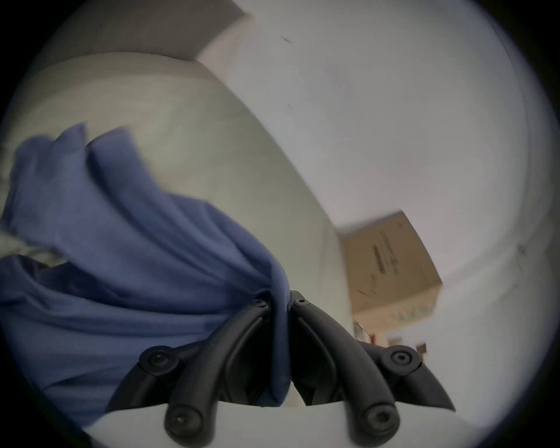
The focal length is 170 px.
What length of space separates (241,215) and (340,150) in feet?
2.370

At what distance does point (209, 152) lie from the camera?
13.76 inches

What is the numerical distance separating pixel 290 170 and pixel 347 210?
49.1 cm

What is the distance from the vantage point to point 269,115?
0.745 m

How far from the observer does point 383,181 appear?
0.871 metres

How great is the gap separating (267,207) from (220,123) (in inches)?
12.32

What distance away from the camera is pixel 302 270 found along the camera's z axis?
0.487 m

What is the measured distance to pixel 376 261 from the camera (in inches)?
33.42

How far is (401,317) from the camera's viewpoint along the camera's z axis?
2.290ft

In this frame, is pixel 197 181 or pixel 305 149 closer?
pixel 197 181

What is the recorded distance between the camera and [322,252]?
2.295 ft

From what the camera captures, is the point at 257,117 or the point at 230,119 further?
the point at 257,117

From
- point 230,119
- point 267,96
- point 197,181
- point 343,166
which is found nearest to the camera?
point 197,181

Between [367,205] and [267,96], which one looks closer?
[267,96]

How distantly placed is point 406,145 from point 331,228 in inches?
27.24

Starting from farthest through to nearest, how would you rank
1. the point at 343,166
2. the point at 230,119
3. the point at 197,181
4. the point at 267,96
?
the point at 343,166
the point at 267,96
the point at 230,119
the point at 197,181

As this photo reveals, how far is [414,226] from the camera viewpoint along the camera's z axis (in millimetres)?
1013

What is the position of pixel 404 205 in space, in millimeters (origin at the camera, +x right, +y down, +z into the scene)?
(858, -135, 933)

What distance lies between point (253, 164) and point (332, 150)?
0.524 metres

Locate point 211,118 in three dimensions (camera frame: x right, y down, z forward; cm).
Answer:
(-21.0, -32.5, 41.0)

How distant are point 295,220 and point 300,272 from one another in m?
0.194

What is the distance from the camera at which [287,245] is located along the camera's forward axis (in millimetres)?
475

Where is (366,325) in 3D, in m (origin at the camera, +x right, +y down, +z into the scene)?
(0.508, 0.594, 0.781)
